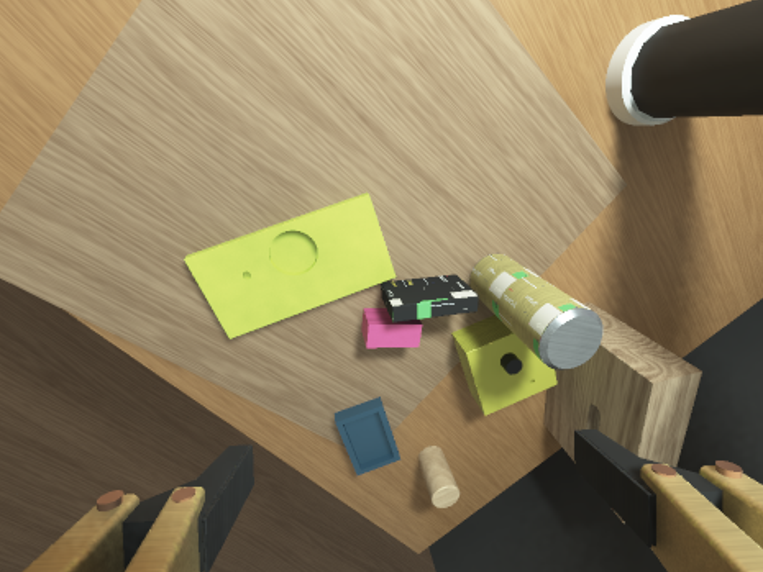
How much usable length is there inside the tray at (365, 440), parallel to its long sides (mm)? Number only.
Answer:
74
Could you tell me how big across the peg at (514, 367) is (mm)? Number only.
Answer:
19
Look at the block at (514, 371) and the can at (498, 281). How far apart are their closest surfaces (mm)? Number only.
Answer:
22
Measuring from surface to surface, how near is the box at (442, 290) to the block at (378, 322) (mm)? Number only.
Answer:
13
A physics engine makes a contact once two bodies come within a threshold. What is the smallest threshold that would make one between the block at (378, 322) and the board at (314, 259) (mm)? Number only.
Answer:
25
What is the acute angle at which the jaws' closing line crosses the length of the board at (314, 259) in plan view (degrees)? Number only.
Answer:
17
